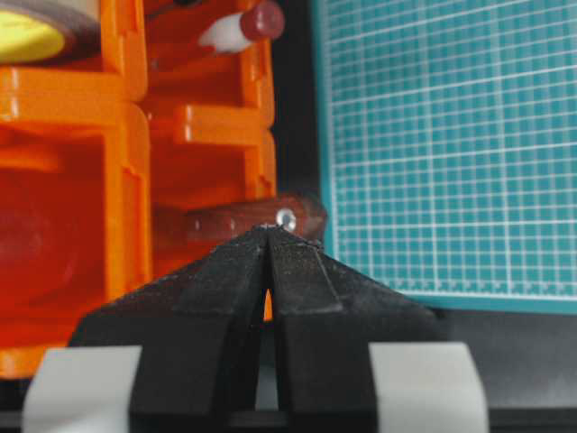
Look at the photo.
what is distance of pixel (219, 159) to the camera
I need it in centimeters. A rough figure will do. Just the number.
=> 35
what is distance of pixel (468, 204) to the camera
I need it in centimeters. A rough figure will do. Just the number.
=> 40
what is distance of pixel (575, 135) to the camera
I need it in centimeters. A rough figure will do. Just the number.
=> 37
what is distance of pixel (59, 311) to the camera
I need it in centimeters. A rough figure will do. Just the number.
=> 24
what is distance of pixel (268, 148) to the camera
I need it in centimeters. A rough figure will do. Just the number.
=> 31
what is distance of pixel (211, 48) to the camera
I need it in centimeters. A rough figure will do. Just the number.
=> 31
